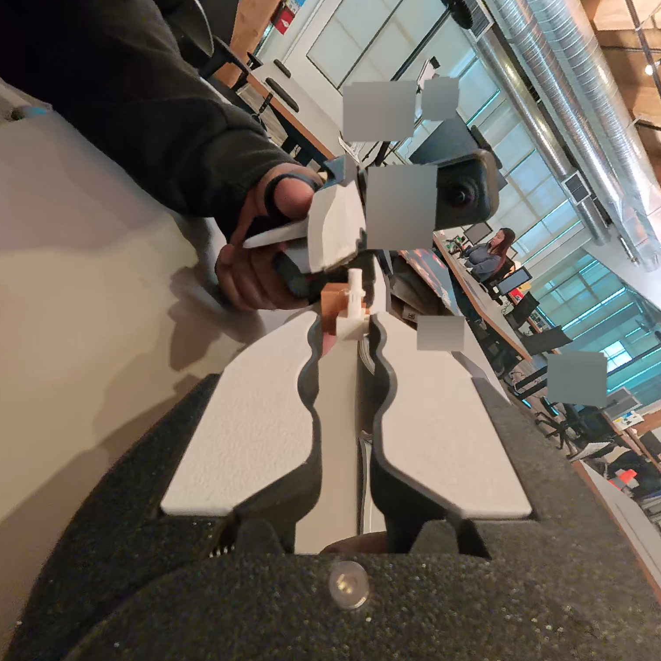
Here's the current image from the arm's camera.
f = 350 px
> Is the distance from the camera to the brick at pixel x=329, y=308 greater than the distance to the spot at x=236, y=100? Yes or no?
no
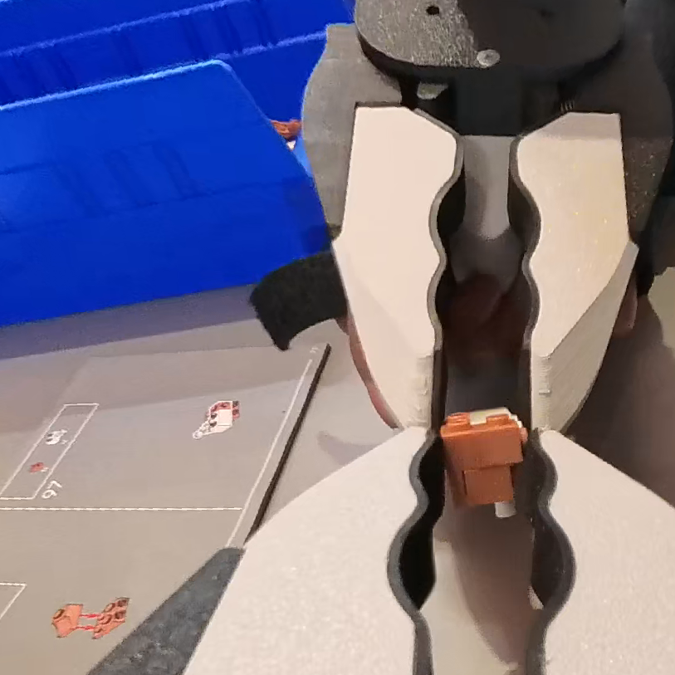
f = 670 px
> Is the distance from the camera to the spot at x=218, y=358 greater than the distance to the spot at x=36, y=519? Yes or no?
yes
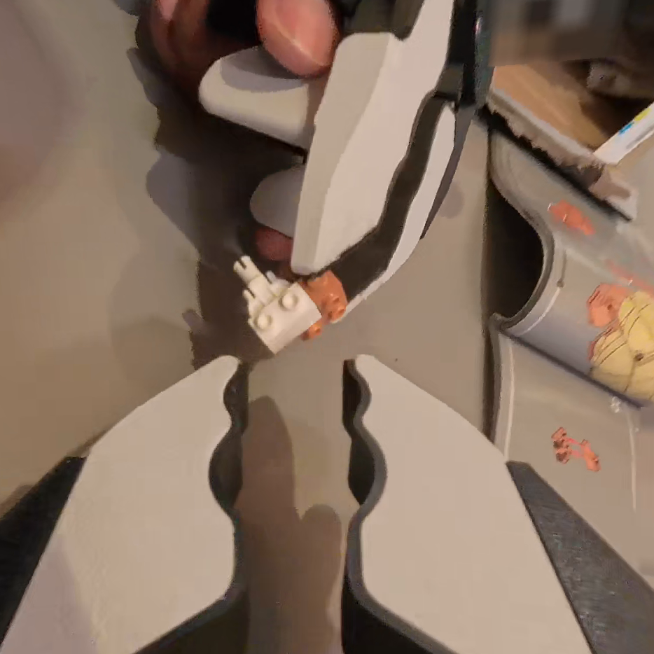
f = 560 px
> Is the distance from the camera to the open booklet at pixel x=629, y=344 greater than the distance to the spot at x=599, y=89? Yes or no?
no
